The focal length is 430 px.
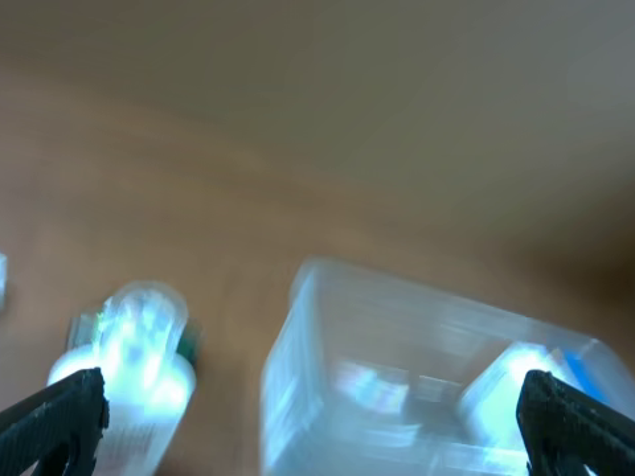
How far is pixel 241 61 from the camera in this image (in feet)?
1.837

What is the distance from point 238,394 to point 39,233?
212 mm

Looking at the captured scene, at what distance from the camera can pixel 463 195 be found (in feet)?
2.449

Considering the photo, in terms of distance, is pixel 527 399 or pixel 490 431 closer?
pixel 527 399

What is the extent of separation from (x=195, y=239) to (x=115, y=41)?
29.2 centimetres

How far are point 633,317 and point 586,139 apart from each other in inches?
13.38

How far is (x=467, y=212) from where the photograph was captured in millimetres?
771

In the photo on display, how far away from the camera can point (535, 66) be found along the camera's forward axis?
24.18 inches

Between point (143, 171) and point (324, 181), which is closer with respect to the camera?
point (143, 171)

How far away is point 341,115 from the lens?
24.61 inches

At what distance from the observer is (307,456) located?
0.259 m

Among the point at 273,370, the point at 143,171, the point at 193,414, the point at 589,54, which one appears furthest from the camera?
the point at 589,54

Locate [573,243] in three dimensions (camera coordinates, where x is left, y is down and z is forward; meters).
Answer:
(-0.515, 0.012, 0.860)

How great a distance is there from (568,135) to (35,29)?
772 mm

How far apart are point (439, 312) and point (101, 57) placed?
0.504 meters

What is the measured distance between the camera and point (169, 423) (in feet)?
0.644

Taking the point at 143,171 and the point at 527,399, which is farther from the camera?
the point at 143,171

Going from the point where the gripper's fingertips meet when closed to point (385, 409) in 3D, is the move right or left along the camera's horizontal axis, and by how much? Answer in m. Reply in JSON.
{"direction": "right", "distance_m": 0.059}

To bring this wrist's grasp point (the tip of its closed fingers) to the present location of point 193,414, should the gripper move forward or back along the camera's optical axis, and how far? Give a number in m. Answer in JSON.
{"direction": "forward", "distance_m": 0.195}

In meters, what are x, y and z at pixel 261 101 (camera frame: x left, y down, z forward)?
(0.078, -0.190, 0.596)

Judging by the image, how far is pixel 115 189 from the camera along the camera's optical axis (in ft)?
1.428

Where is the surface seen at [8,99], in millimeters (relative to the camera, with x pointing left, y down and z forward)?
(345, -154, 474)

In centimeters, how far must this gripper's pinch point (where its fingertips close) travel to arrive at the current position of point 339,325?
26.4

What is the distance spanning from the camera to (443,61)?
23.36 inches

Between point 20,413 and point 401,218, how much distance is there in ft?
2.067

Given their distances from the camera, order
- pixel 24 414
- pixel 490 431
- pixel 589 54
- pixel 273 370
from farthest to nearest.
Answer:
pixel 589 54, pixel 490 431, pixel 273 370, pixel 24 414

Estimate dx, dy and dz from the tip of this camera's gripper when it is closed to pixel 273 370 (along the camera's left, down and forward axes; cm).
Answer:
(3.4, 7.1, 24.4)
